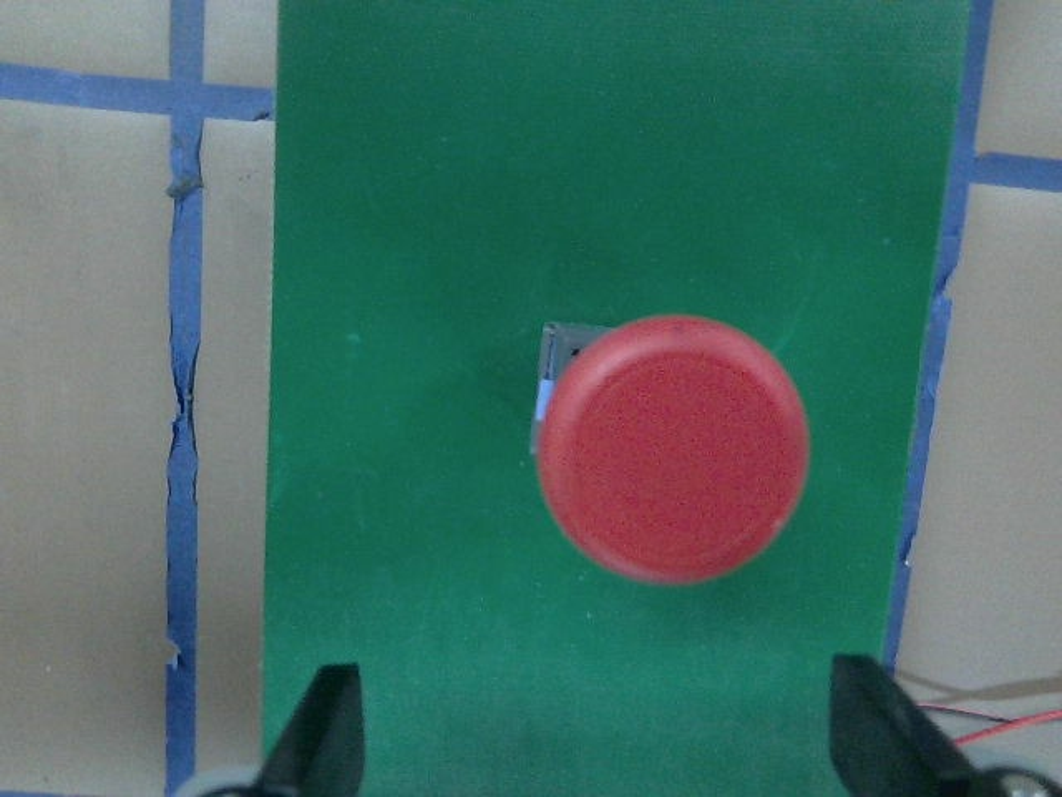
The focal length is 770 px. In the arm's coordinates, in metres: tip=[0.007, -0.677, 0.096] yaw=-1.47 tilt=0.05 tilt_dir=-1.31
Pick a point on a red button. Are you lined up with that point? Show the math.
Red button: at (672, 440)
Where the gripper would land: (579, 629)
Error right in the picture ≈ 0.011 m
Error up in the picture ≈ 0.054 m
Picture right, in the arm's axes = (cos(yaw), sin(yaw)) = (cos(-1.47), sin(-1.47)) = (0.101, -0.995)
Picture up, in the arm's axes = (-sin(yaw), cos(yaw)) = (0.995, 0.101)
Move = error right * picture right + error up * picture up = 0.011 * (0.101, -0.995) + 0.054 * (0.995, 0.101) = (0.055, -0.005) m
New position = tip + move = (0.007, -0.677) + (0.055, -0.005) = (0.062, -0.682) m
Distance to move = sqrt(0.055^2 + (-0.005)^2) = 0.055 m
Lined up (within 0.02 m)? 0.055 >= 0.02, so no
